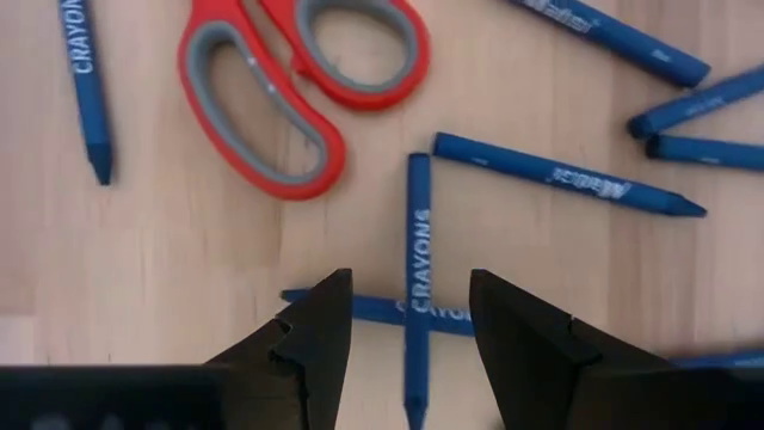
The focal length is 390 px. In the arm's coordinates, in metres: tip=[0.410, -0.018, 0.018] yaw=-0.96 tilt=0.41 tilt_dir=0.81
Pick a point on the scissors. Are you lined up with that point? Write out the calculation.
Scissors: pixel (221, 24)
Where the gripper would land: (414, 279)
Error right in the image ≈ -0.063 m
Error up in the image ≈ 0.082 m
Image right, in the arm's axes = (cos(yaw), sin(yaw)) = (cos(-0.96), sin(-0.96)) = (0.574, -0.819)
Image up, in the arm's axes = (-sin(yaw), cos(yaw)) = (0.819, 0.574)
Move = error right × image right + error up × image up = -0.063 × (0.574, -0.819) + 0.082 × (0.819, 0.574) = (0.031, 0.099) m
Target = tip + move = (0.410, -0.018) + (0.031, 0.099) = (0.441, 0.081) m
Length of the move = √(0.031² + 0.099²) = 0.104 m
Lined up (within 0.02 m)? 0.104 ≥ 0.02, so no
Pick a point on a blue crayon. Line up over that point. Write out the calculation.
Blue crayon: pixel (622, 191)
Where the gripper would land: (414, 279)
Error right in the image ≈ 0.065 m
Error up in the image ≈ 0.028 m
Image right, in the arm's axes = (cos(yaw), sin(yaw)) = (cos(-0.96), sin(-0.96)) = (0.574, -0.819)
Image up, in the arm's axes = (-sin(yaw), cos(yaw)) = (0.819, 0.574)
Move = error right × image right + error up × image up = 0.065 × (0.574, -0.819) + 0.028 × (0.819, 0.574) = (0.060, -0.037) m
Target = tip + move = (0.410, -0.018) + (0.060, -0.037) = (0.470, -0.055) m
Length of the move = √(0.060² + (-0.037)²) = 0.070 m
Lined up before moving (within 0.02 m)? 0.070 ≥ 0.02, so no
